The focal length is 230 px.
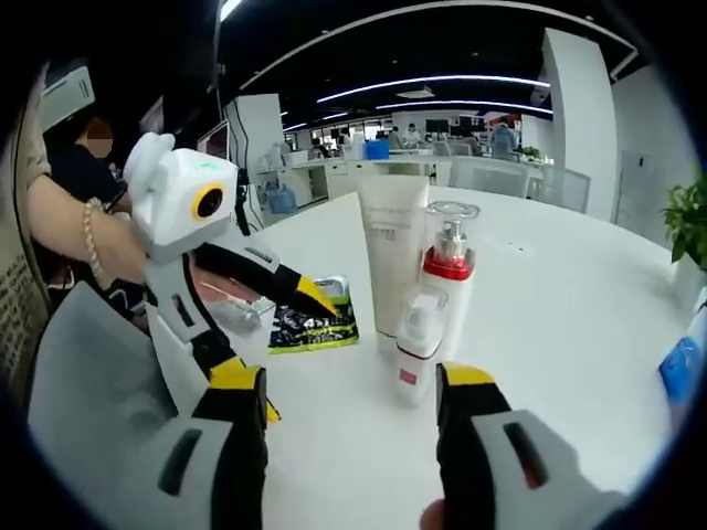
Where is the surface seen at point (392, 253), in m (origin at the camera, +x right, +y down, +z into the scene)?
(0.033, -0.009, 0.186)

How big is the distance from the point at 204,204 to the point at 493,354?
0.306 meters

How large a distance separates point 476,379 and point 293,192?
3.848 metres

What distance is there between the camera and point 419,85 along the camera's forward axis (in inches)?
160.50

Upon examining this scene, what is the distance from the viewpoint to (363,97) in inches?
181.81

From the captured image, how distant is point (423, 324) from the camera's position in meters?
0.139

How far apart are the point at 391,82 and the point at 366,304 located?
5221 mm

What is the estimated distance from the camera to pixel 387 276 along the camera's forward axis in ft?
0.649

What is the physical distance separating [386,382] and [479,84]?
5818 mm

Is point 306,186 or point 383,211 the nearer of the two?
point 383,211

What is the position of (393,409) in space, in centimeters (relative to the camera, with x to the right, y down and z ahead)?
(4.0, 13.7, 18.6)

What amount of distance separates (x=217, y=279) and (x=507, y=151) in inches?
164.70

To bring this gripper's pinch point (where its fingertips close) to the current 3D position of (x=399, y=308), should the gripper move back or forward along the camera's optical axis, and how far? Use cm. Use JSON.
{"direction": "forward", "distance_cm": 8.0}

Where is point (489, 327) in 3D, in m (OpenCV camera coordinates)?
(0.178, 0.081, 0.253)

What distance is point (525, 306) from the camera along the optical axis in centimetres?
26.8

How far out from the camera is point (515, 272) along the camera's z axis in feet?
1.131

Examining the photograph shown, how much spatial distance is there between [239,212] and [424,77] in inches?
189.30

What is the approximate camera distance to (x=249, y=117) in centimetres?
362.2

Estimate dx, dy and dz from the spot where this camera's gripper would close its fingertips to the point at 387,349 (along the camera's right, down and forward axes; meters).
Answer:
(0.029, 0.040, 0.119)

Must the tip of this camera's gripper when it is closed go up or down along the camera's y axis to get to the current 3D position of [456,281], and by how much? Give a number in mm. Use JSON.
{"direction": "up", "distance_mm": 43}

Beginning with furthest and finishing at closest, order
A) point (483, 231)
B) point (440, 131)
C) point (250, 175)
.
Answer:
point (440, 131)
point (250, 175)
point (483, 231)

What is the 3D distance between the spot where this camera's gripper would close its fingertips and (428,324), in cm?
4.2

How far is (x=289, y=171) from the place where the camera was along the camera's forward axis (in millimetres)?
3517

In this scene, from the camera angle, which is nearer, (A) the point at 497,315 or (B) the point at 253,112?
(A) the point at 497,315

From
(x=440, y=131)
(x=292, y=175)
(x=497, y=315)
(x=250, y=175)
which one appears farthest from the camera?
(x=440, y=131)

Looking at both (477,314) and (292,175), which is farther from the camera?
(292,175)

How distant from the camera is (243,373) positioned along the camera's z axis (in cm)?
9.2
